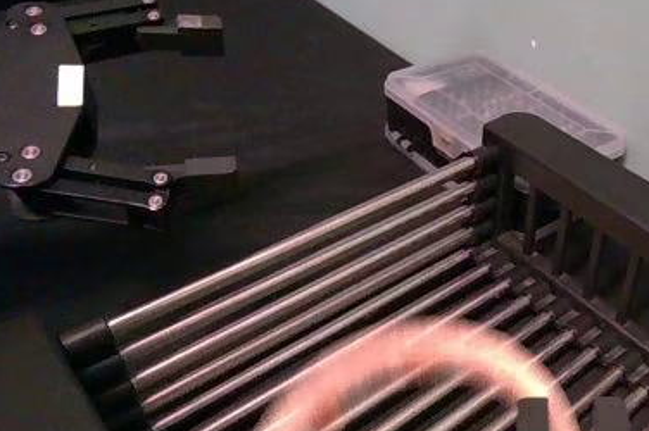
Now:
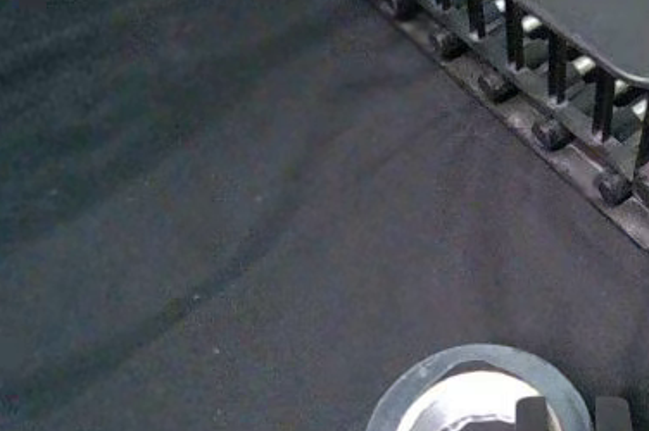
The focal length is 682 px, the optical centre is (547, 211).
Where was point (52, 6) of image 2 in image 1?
out of view
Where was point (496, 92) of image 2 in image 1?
out of view
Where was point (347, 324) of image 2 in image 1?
out of view
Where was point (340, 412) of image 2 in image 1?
out of view
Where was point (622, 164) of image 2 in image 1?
out of view
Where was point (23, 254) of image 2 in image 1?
out of view
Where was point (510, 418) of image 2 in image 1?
out of view
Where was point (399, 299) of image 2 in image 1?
out of view
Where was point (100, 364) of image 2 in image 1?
out of view
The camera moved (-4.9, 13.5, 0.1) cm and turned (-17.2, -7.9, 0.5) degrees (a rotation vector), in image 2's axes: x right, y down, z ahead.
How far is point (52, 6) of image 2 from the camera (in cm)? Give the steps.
Match in image 1: out of view, so can't triangulate
Estimated depth ≈ 30.5 cm
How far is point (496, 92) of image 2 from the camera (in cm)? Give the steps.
Match in image 1: out of view, so can't triangulate
Estimated depth ≈ 25.6 cm
